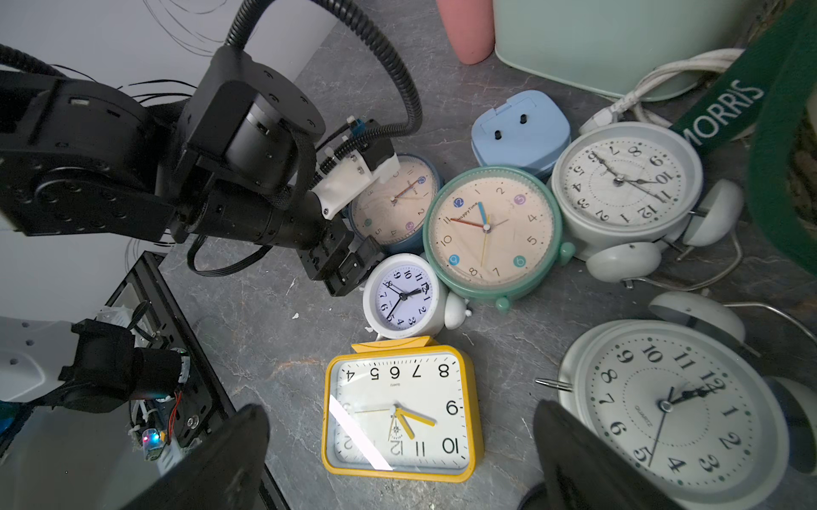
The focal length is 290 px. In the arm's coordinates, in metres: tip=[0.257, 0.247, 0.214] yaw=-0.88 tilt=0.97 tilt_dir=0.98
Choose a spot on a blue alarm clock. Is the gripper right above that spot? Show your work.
Blue alarm clock: at (387, 213)
Where the gripper would land: (485, 406)
Gap right in the picture ~ -0.090 m
Gap up in the picture ~ 0.199 m
Picture right, in the arm's axes = (cos(yaw), sin(yaw)) = (cos(-0.88), sin(-0.88)) = (0.637, -0.771)
Picture up, in the arm's axes = (-sin(yaw), cos(yaw)) = (0.771, 0.637)
Move = gap right * picture right + gap up * picture up = -0.090 * (0.637, -0.771) + 0.199 * (0.771, 0.637) = (0.096, 0.196) m
Goal = tip + move = (0.257, 0.247) + (0.096, 0.196) = (0.353, 0.443) m
Length of the move = sqrt(0.096**2 + 0.196**2) = 0.218 m
Lined up (within 0.02 m)? 0.218 >= 0.02, so no
